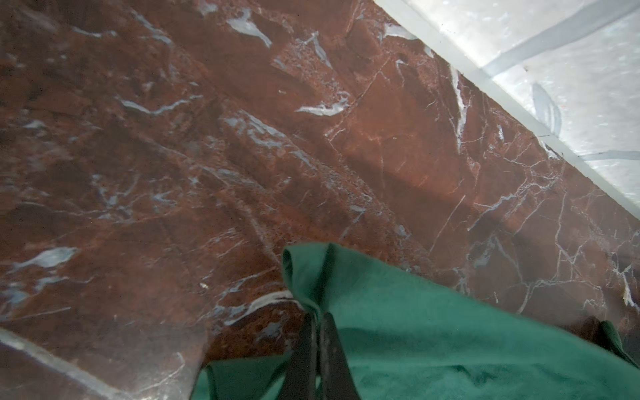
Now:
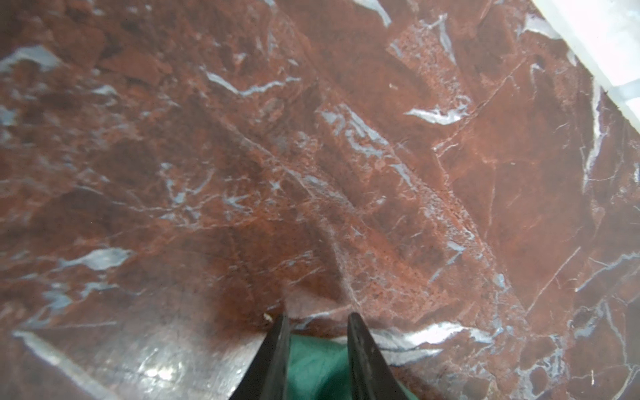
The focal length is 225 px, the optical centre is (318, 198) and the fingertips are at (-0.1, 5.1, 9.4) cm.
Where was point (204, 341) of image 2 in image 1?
[151, 312]
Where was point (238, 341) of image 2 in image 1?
[181, 308]
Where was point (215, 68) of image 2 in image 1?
[128, 96]
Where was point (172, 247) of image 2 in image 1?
[112, 240]
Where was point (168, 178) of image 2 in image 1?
[100, 186]
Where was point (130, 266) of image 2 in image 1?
[77, 260]
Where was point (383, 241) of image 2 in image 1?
[294, 212]
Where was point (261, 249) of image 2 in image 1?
[189, 232]
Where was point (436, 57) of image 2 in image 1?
[315, 65]
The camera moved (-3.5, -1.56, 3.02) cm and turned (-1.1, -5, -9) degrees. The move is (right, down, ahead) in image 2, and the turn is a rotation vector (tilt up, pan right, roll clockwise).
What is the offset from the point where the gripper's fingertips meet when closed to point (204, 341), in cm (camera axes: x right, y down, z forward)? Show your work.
In image 1: (151, 312)
Lens distortion: small
Corrected for the turn = (151, 312) rotated by (1.1, 5, 9) degrees = (167, 276)
Shift in y = 276 - 341 = -65 px
Pixels from centre = 276 - 198 = 78 px
Depth = (focal length * move down - pixels from centre * move ahead) / shift = (225 * (-1.56) - 78 * 3.02) / (-65) = (-351 - 235.56) / (-65) = -586.56 / (-65) = 9.0 cm
Right of the camera ≈ -4.6 cm
Down from the camera ≈ 5.3 cm
From the fingertips = (right, down, depth) - fingertips = (-4.6, 5.3, 9.0) - (-0.1, 5.1, 9.4) = (-4.5, 0.2, -0.4) cm
Between the fingers? maybe
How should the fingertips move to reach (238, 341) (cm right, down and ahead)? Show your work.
In image 1: (181, 308)
Lens distortion: small
Corrected for the turn = (181, 308) rotated by (1.1, 5, 9) degrees = (194, 278)
Shift in y = 278 - 341 = -63 px
Pixels from centre = 278 - 198 = 80 px
Depth = (focal length * move down - pixels from centre * move ahead) / shift = (225 * (-1.56) - 80 * 3.02) / (-63) = (-351 - 241.6) / (-63) = -592.6 / (-63) = 9.4 cm
Right of the camera ≈ -3.4 cm
Down from the camera ≈ 5.6 cm
From the fingertips = (right, down, depth) - fingertips = (-3.4, 5.6, 9.4) - (-0.1, 5.1, 9.4) = (-3.3, 0.5, 0.0) cm
Between the fingers? maybe
